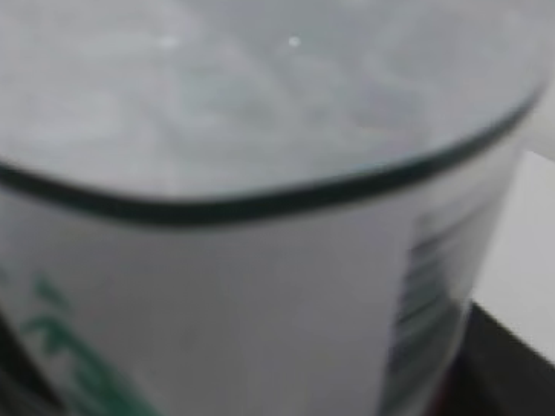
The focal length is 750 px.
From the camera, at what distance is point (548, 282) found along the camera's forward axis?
0.319m

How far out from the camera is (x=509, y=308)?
30.4 cm

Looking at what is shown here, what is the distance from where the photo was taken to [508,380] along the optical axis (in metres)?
0.085

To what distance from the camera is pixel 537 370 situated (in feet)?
0.283

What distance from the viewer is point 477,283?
0.312 m

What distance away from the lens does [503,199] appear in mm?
353

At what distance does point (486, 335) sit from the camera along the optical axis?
0.093 meters

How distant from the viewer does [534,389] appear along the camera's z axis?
83mm
